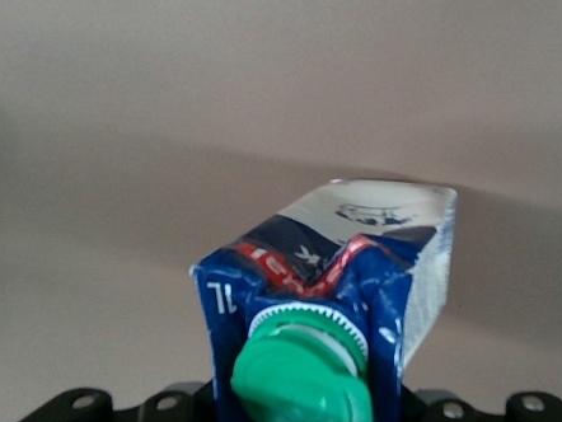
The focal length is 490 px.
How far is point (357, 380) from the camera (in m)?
0.097
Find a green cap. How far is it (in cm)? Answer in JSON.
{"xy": [299, 367], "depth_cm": 9.6}
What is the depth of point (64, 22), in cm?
33.0
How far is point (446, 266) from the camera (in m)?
0.303
